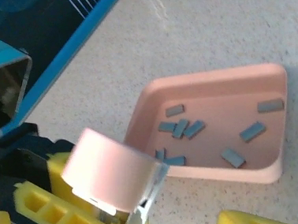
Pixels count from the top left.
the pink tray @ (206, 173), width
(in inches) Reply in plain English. I'd estimate 7.0 in.
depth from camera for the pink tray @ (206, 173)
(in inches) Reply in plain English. It's about 12.5 in away.
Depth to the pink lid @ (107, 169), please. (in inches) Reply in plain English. 4.7 in.
